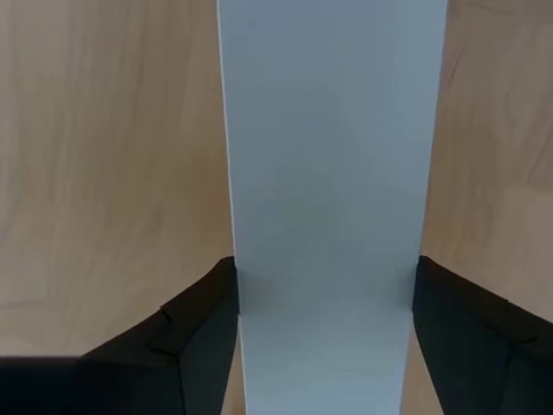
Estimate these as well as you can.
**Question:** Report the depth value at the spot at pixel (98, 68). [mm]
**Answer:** 136

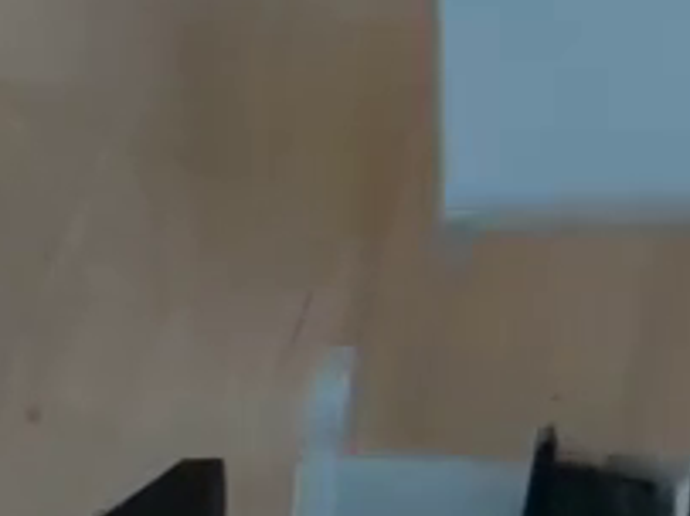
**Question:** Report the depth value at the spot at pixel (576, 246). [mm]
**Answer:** 182

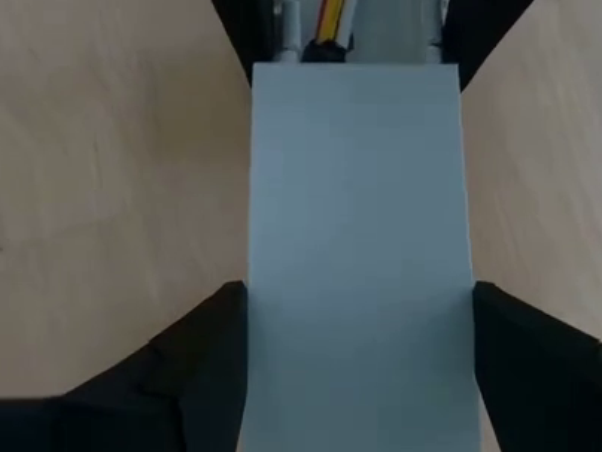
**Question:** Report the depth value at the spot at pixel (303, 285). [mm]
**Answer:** 103

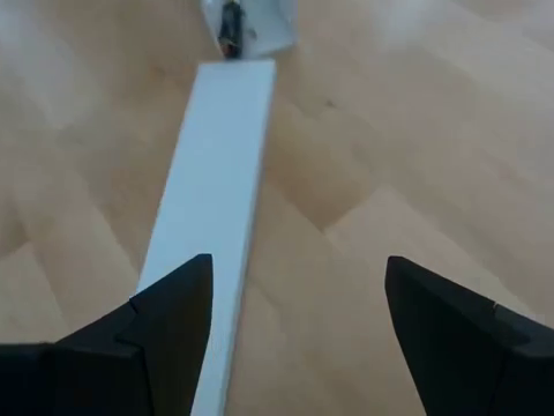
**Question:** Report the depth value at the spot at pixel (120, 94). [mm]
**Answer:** 259

